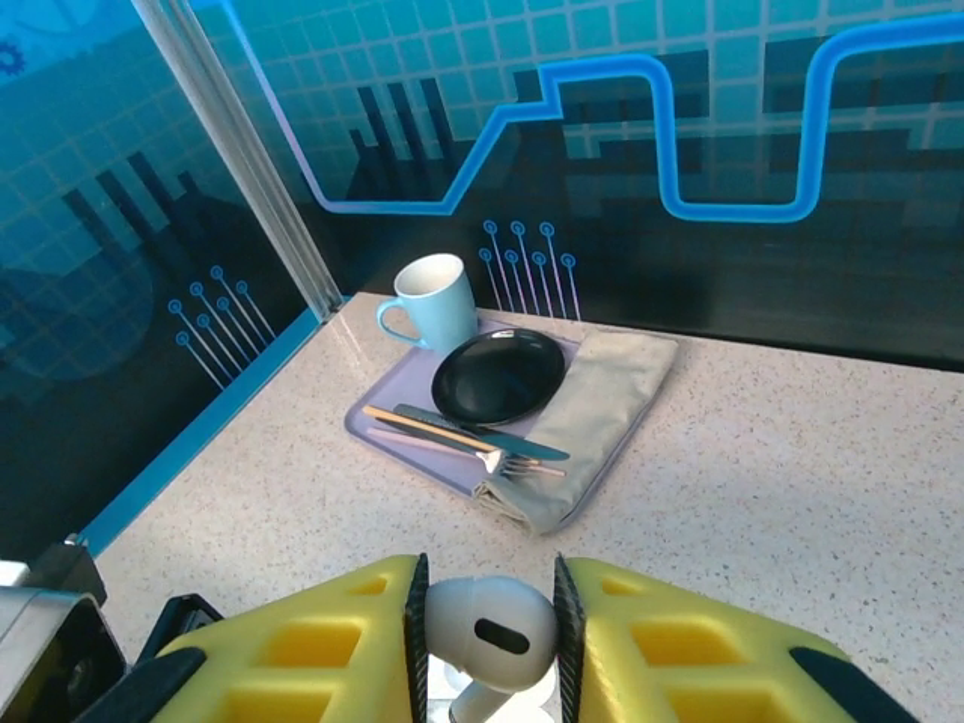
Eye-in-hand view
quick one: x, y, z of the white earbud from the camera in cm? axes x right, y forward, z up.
(0.0, 8.3, -3.7)
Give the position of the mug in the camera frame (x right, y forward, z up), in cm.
(-6.5, 65.2, 7.6)
